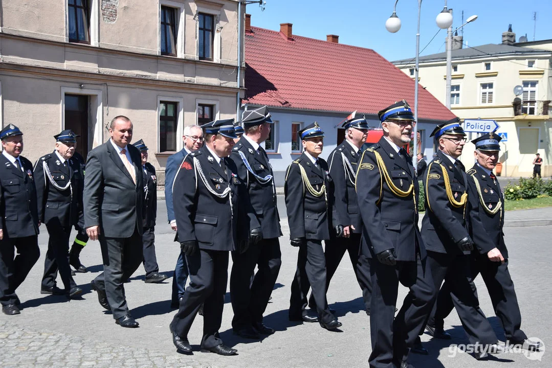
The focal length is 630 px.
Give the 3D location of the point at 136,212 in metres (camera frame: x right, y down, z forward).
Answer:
(-1.49, 0.31, 6.75)

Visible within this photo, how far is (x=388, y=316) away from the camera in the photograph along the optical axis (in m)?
5.07

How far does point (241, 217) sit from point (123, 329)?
5.72ft

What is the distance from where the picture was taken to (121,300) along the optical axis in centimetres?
672

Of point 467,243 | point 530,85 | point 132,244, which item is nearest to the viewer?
point 467,243

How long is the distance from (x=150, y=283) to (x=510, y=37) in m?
65.7

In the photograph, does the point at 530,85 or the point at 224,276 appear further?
the point at 530,85

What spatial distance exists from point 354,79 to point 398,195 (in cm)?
3313

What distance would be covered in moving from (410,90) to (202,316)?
35.5 metres

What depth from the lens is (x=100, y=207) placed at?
262 inches

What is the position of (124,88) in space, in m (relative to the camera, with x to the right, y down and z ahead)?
(-5.83, -3.69, 24.36)

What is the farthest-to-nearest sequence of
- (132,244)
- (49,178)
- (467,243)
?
(49,178) > (132,244) > (467,243)

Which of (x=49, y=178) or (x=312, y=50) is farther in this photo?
(x=312, y=50)

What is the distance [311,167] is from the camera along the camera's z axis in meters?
7.00

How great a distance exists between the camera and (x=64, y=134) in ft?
27.2

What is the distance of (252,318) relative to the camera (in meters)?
6.51

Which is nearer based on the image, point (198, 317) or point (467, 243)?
point (467, 243)

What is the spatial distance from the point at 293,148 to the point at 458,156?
84.6 feet

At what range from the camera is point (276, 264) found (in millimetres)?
6555

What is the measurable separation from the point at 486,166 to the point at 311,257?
203 cm

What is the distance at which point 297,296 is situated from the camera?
6.97 meters

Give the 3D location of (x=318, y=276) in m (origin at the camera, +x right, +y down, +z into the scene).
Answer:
(0.45, 0.98, 6.69)

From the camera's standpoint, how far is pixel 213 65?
27.2 metres
